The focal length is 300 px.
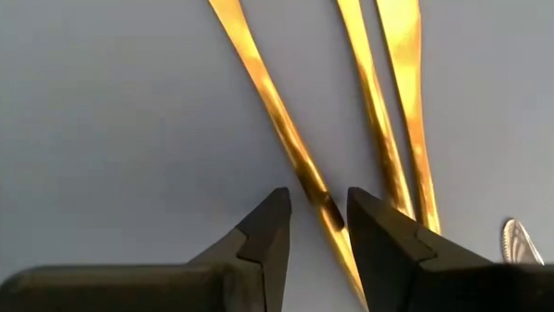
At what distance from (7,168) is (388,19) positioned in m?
0.111

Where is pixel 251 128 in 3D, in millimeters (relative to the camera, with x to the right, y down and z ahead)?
(-7, -8, 85)

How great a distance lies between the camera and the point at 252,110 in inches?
3.31

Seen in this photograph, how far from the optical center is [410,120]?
0.311ft

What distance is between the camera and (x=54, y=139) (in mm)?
80

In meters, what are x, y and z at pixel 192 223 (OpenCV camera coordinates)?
(-0.025, 0.020, 0.089)

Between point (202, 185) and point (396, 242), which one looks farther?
point (202, 185)

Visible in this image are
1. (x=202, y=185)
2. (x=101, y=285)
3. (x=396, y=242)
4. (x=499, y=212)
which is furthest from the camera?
(x=499, y=212)

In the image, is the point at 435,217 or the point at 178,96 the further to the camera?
the point at 435,217

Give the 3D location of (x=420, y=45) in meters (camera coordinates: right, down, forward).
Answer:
(0.043, -0.033, 0.090)

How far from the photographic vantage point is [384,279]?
0.073 metres

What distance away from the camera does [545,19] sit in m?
0.094

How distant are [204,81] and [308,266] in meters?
0.064

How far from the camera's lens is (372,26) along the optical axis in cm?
8.7

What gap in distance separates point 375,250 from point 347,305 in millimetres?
38

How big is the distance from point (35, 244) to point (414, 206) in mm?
117

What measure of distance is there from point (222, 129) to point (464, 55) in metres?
0.078

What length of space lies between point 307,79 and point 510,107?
0.234ft

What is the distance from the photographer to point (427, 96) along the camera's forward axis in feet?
0.308

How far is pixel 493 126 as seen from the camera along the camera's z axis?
0.100 m

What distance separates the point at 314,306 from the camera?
10.1 cm

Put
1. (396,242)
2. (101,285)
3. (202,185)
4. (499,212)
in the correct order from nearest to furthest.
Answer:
(101,285), (396,242), (202,185), (499,212)

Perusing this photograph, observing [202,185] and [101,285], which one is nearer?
[101,285]
